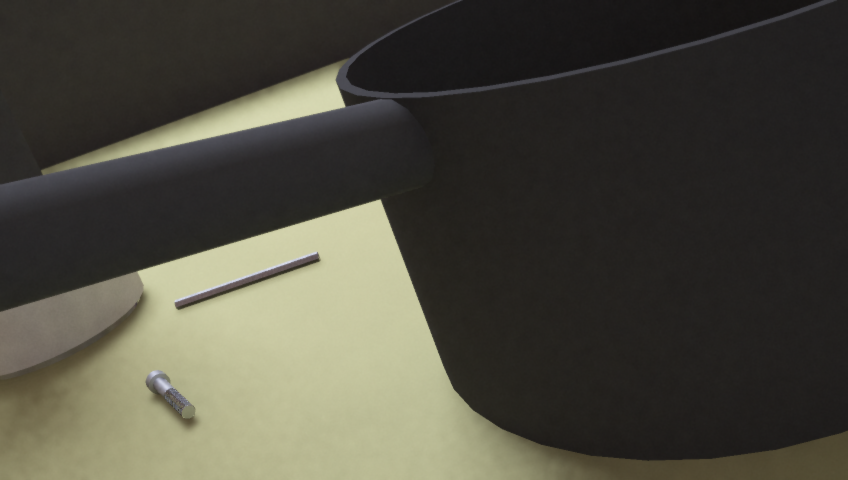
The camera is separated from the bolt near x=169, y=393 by 0.298 m.
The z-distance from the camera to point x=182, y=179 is 0.164 m.
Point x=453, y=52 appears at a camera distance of 0.304 m.
